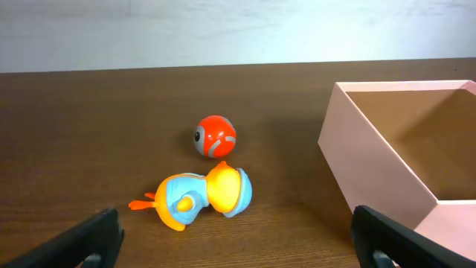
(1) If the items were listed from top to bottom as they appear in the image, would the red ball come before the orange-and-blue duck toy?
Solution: yes
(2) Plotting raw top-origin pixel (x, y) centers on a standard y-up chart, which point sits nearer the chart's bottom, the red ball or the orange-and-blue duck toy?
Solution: the red ball
